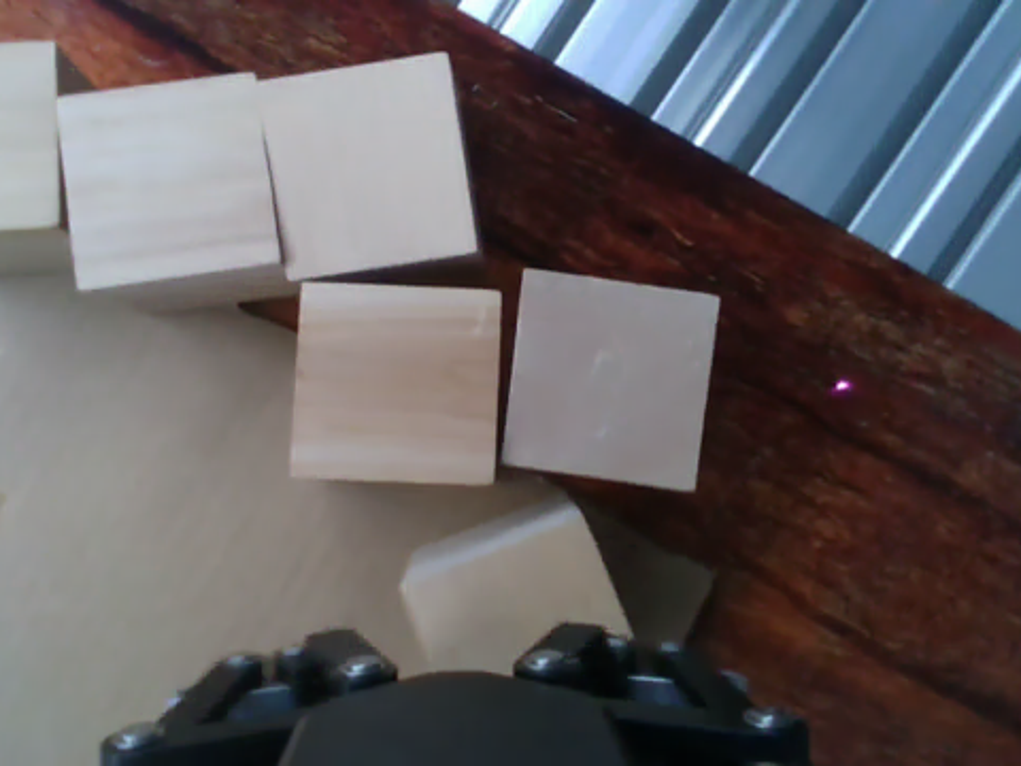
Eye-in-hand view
Were the tiny wooden cube located at 396,343 and the small block located at 615,337 swapped, would the camera then see the small block located at 615,337 to the right or left of the tiny wooden cube located at 396,343?
[A] right
[B] left
=> [B] left
If the tiny wooden cube located at 396,343 is dragged toward the small block located at 615,337, which side of the tiny wooden cube located at 396,343 trails, right or left?
[A] left
[B] right
=> [A] left
